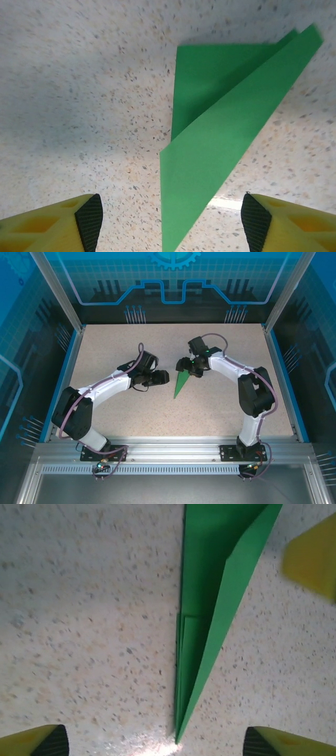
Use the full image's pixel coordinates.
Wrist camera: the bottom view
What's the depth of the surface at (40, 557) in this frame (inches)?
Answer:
6 inches
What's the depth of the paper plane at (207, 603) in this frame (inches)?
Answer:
9 inches
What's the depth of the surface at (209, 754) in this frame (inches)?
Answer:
9 inches
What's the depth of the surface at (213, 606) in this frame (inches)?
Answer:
9 inches
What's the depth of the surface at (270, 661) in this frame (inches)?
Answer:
10 inches
